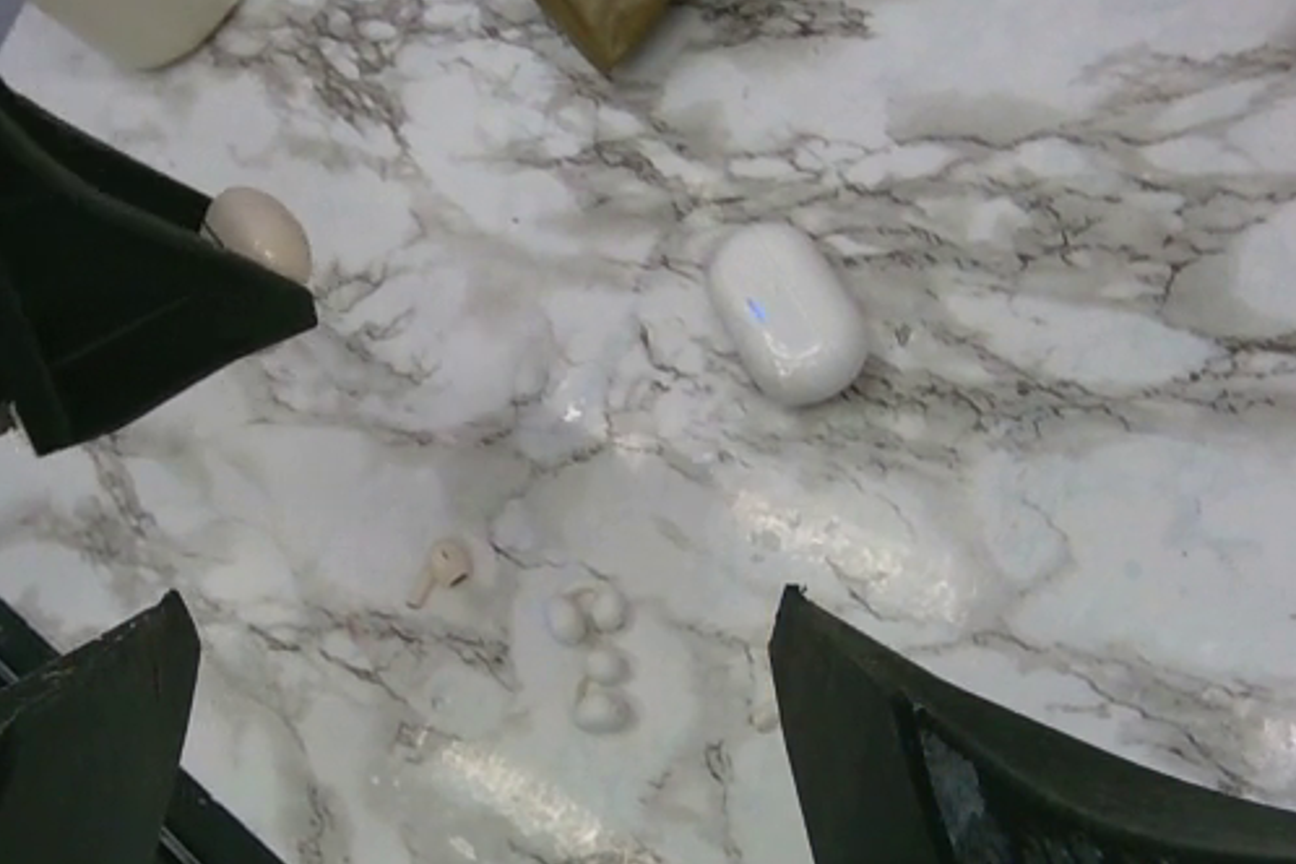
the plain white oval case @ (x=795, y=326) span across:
38 mm.
